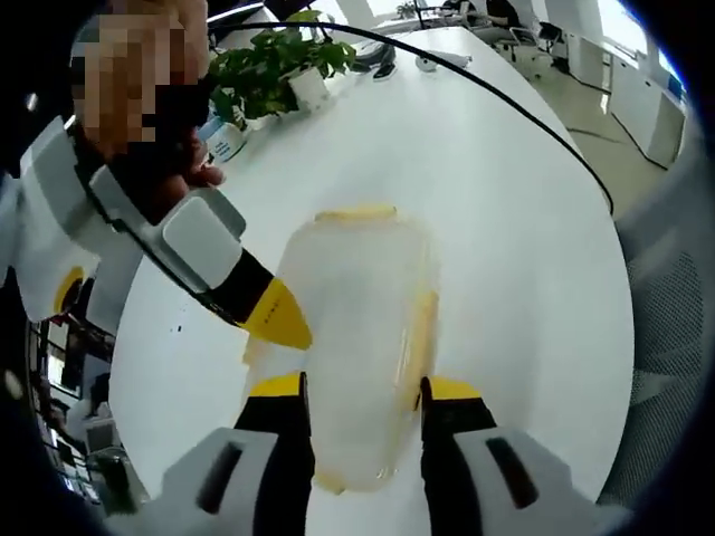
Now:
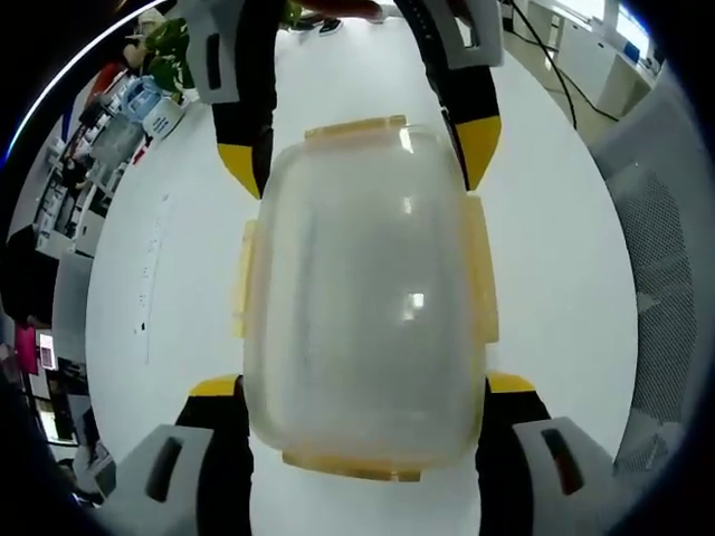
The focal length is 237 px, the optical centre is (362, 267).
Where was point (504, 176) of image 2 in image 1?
[506, 265]
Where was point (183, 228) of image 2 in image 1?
hidden
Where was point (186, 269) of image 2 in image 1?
hidden
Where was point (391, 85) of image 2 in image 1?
[423, 153]
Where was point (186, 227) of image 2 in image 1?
hidden
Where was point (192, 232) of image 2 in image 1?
hidden
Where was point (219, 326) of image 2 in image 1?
[241, 349]
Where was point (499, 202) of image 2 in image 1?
[493, 293]
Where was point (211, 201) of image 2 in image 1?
[254, 243]
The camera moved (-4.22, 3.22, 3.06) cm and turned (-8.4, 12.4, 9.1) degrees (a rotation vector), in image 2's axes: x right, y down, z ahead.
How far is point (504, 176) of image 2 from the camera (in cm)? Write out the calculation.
Same point in image 1: (506, 265)
Lens distortion: too large to triangulate
Estimated depth ~ 16.7 cm
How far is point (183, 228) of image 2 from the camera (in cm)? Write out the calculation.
Same point in image 1: hidden, so can't triangulate
Estimated depth ~ 23.7 cm
